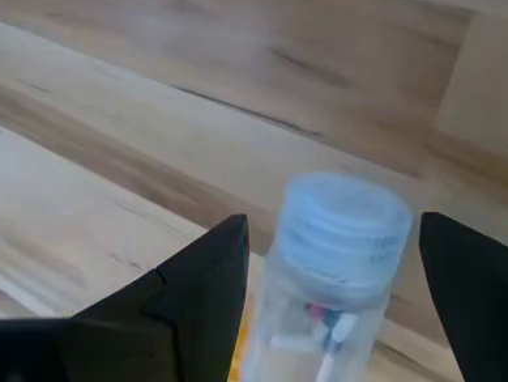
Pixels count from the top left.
gripper pushed 20 mm where it points... still short of the bottle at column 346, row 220? no
How far do the fingertips need to slide left or right to match up with the bottle (mm)? right by 2
